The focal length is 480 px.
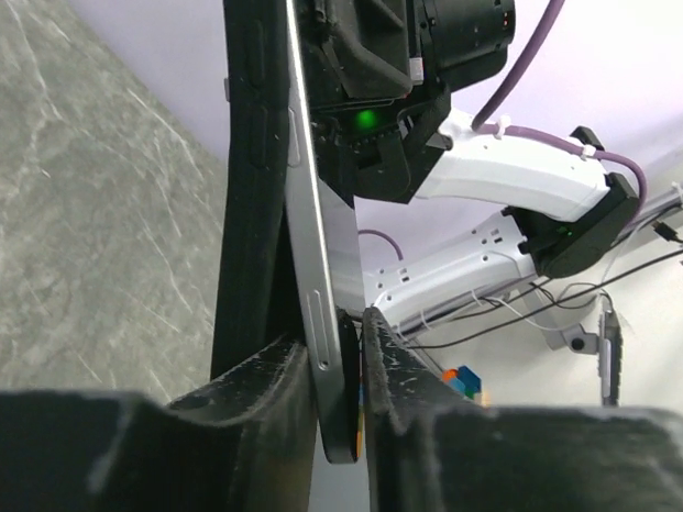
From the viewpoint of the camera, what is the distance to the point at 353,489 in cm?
61.0

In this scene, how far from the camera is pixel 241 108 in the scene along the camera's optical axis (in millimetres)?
110

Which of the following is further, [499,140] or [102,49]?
[102,49]

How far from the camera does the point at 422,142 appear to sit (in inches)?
12.09

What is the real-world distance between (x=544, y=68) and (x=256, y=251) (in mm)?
705

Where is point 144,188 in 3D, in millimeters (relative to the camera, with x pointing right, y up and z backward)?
(-237, 82, -582)

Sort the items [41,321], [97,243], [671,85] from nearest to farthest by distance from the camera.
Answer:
[41,321] → [97,243] → [671,85]

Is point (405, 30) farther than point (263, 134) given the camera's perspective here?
Yes

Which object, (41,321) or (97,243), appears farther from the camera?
(97,243)

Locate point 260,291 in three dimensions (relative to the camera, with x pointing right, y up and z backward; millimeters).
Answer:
(-20, -9, -119)

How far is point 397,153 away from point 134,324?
0.329m

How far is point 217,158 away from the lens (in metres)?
0.743

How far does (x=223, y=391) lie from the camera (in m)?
0.080

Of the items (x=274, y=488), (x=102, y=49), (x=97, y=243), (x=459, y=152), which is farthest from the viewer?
(x=102, y=49)

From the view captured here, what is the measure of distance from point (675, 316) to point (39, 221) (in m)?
1.235

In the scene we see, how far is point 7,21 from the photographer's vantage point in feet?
1.765

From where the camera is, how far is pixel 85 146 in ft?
1.767

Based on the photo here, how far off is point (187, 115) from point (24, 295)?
0.408 metres

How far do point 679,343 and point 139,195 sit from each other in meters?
1.223

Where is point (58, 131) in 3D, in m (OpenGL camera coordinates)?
(-0.303, 0.134, -0.519)

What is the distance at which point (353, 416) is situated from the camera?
124 millimetres

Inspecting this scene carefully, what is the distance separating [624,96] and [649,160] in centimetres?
13.3

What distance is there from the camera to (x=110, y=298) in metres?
0.469
